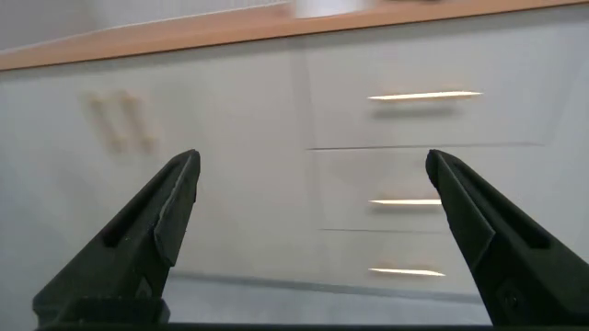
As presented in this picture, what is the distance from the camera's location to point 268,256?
864mm

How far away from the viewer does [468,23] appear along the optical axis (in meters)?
0.442

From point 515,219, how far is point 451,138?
0.522 meters

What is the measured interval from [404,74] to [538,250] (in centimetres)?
47.6

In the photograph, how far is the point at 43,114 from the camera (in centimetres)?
70.5

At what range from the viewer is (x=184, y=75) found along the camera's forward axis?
1.885ft

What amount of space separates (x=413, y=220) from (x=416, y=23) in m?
0.415

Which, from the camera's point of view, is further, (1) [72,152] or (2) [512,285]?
(1) [72,152]

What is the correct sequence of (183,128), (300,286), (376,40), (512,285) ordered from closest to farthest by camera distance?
(512,285) < (376,40) < (183,128) < (300,286)

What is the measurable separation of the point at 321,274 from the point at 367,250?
0.178 metres

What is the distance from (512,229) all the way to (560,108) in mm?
564

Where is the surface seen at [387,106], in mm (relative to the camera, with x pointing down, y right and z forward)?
(-104, 168, 539)

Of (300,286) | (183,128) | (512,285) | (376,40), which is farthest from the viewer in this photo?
(300,286)

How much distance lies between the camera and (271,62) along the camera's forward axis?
1.741 feet

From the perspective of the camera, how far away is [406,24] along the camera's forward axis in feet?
1.501

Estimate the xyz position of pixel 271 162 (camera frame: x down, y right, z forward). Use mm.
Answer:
(-4, -49, 661)

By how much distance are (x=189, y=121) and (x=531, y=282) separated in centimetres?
64.2

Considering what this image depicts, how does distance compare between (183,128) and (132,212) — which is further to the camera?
(183,128)

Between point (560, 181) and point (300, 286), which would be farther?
point (300, 286)

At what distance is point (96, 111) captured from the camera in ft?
2.188

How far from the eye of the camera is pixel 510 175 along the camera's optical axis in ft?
1.881

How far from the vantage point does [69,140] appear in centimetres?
73.7

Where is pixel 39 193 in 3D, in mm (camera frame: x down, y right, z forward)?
(87, -752, 886)
